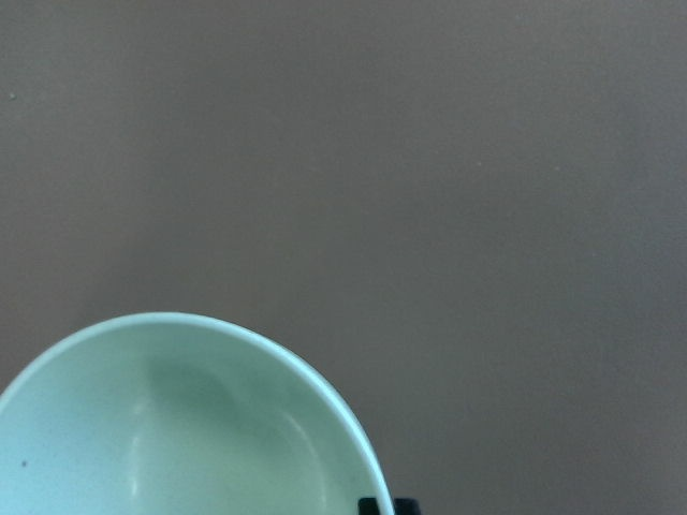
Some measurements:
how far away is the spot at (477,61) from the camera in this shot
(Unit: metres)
0.196
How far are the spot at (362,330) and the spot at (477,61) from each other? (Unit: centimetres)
11.6
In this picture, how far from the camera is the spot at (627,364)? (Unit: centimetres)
17.5
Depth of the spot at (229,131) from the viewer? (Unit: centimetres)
22.3
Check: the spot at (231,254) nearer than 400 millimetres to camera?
Yes.
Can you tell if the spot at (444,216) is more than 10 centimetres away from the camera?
Yes.
